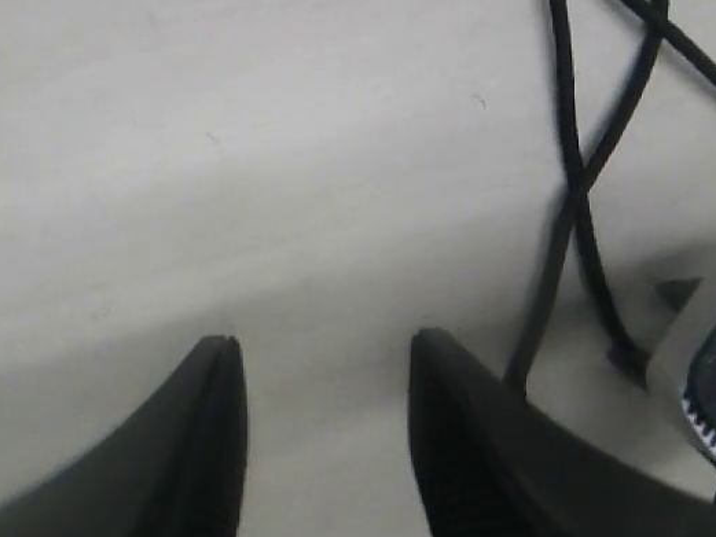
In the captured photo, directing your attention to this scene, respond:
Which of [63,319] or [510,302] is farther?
[510,302]

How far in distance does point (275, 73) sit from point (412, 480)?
0.181 m

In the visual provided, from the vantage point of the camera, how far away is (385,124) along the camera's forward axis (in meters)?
0.282

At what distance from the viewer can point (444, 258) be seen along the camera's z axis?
29.1cm

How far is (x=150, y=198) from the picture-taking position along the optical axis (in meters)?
0.267

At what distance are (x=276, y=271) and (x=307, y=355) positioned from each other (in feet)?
0.123

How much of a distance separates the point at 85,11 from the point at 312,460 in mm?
203

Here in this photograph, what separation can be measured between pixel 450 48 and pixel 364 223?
0.082 m

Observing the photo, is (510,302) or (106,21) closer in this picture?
(106,21)

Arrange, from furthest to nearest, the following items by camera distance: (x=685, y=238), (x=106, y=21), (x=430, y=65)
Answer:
(x=685, y=238), (x=430, y=65), (x=106, y=21)

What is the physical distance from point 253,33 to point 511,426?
0.225 meters

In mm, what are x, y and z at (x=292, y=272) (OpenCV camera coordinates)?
(-27, 2, 280)

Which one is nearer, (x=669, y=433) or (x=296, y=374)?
(x=296, y=374)

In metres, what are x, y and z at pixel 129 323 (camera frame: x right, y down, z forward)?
(-0.092, 0.022, 0.270)

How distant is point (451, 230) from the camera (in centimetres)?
29.1

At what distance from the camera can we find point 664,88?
30.2cm

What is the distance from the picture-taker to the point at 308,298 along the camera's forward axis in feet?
0.927

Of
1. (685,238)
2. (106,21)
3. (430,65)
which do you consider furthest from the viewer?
(685,238)

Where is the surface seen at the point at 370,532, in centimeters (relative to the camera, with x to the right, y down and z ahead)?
(0.5, 11.2, 29.6)

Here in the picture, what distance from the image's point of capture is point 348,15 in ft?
0.901

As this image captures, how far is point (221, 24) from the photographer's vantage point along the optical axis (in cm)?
26.6

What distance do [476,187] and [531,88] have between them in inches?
1.91

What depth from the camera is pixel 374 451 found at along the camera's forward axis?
29.3cm
